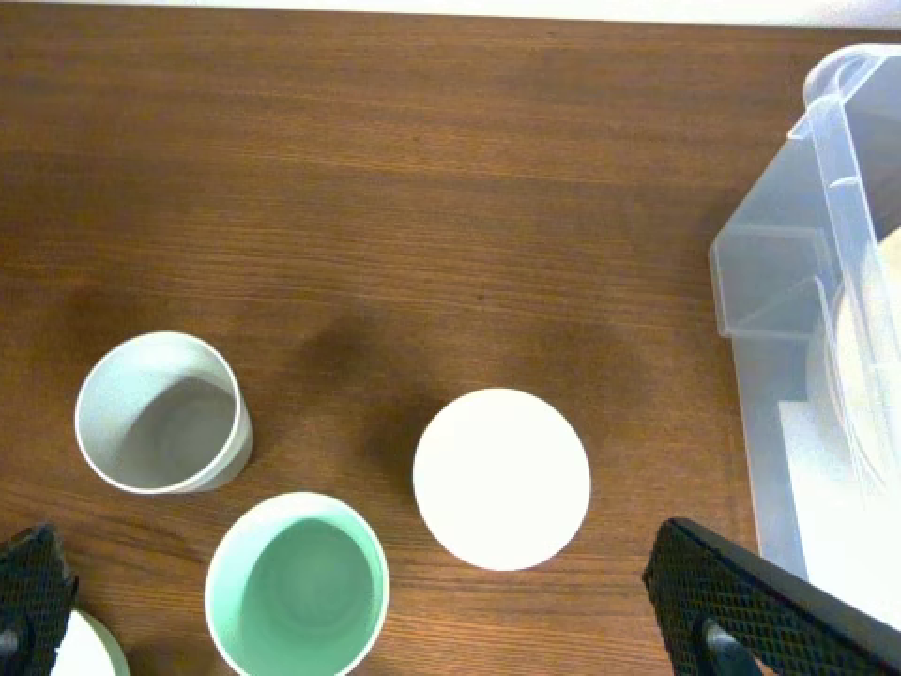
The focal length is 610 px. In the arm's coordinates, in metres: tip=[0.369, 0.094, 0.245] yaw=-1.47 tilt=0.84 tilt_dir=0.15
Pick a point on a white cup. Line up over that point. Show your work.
White cup: at (162, 410)
Going straight down, the gripper lands at: (384, 572)
Offset right in the image: about -0.131 m
Offset up in the image: about 0.090 m
Image right, in the arm's axes = (cos(yaw), sin(yaw)) = (cos(-1.47), sin(-1.47)) = (0.101, -0.995)
Image up, in the arm's axes = (-sin(yaw), cos(yaw)) = (0.995, 0.101)
Move = offset right * image right + offset up * image up = -0.131 * (0.101, -0.995) + 0.090 * (0.995, 0.101) = (0.076, 0.139) m
Goal = tip + move = (0.369, 0.094) + (0.076, 0.139) = (0.445, 0.233) m
Length of the move = sqrt(0.076^2 + 0.139^2) = 0.158 m
Lined up before the move (within 0.02 m)? 0.158 >= 0.02, so no
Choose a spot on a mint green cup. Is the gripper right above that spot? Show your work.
Mint green cup: at (299, 571)
Going straight down, the gripper lands at: (384, 572)
Offset right in the image: about -0.048 m
Offset up in the image: about 0.002 m
Image right, in the arm's axes = (cos(yaw), sin(yaw)) = (cos(-1.47), sin(-1.47)) = (0.101, -0.995)
Image up, in the arm's axes = (-sin(yaw), cos(yaw)) = (0.995, 0.101)
Move = offset right * image right + offset up * image up = -0.048 * (0.101, -0.995) + 0.002 * (0.995, 0.101) = (-0.003, 0.048) m
Goal = tip + move = (0.369, 0.094) + (-0.003, 0.048) = (0.366, 0.142) m
Length of the move = sqrt((-0.003)^2 + 0.048^2) = 0.048 m
Lined up (within 0.02 m)? 0.048 >= 0.02, so no
